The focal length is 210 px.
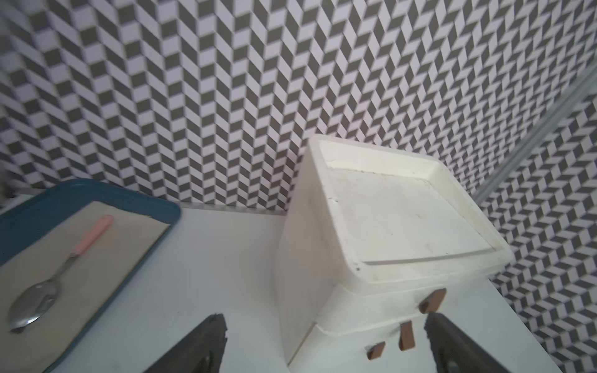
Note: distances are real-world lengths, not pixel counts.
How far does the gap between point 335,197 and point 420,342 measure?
392mm

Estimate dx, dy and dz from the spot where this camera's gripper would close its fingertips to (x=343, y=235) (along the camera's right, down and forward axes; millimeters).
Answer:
(28, -17, 94)

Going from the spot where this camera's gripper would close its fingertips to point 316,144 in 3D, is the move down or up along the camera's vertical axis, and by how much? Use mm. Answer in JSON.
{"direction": "up", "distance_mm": 114}

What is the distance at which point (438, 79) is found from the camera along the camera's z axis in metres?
0.471

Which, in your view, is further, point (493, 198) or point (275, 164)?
point (493, 198)

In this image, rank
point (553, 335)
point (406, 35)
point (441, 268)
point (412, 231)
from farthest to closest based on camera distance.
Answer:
point (553, 335)
point (406, 35)
point (412, 231)
point (441, 268)

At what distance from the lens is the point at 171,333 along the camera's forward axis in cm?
31.3

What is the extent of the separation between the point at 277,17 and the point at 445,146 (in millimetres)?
530

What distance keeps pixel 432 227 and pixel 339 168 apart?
0.501 feet

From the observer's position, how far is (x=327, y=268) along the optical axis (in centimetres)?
20.5

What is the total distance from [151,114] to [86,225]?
0.224m

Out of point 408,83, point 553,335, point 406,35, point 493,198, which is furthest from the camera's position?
point 493,198

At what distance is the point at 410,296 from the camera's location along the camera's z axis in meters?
0.223

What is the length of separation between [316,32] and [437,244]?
369 mm

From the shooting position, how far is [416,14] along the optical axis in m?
0.377

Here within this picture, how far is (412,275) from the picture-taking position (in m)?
0.198

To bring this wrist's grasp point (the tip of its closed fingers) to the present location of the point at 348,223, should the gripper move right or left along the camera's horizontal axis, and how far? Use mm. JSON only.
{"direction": "right", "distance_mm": 43}

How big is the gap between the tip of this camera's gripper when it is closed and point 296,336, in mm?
232

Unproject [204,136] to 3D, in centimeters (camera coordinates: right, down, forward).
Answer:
(-22.4, -11.6, 43.3)

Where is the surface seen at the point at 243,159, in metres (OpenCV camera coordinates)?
(-0.158, -0.079, 0.483)

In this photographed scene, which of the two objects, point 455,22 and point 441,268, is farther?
point 455,22

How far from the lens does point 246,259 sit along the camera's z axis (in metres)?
0.435

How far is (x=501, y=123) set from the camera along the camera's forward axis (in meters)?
0.598

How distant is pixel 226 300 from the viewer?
1.201 ft

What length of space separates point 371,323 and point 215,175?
42.6 cm

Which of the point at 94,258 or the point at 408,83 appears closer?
the point at 94,258

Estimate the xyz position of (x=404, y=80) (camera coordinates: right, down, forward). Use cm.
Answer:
(20.2, -23.6, 45.4)
